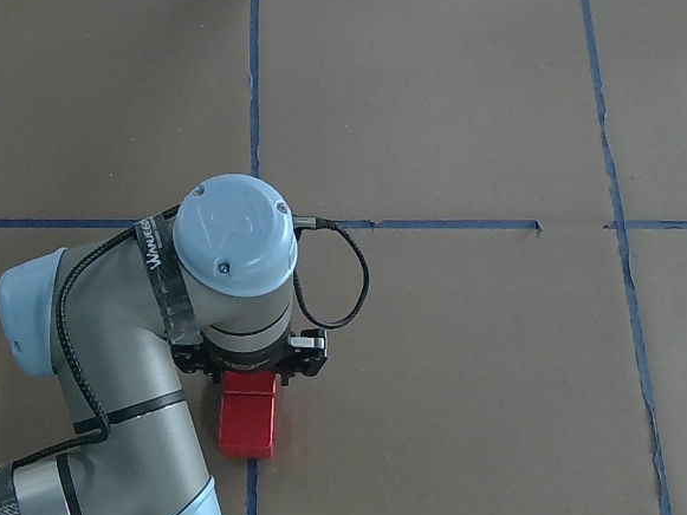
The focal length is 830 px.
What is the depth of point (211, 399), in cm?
82.2
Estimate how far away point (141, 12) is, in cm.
99.1
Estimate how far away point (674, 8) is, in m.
1.001
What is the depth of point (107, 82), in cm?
96.8
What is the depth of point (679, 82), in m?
0.971
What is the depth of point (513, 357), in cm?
84.9
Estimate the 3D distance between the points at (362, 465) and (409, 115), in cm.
41.0
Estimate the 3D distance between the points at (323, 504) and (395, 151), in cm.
40.2
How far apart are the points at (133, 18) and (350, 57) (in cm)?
26.4
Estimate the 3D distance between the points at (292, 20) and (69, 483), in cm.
68.5
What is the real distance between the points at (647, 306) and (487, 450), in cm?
23.4
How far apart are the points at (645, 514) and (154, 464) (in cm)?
51.9
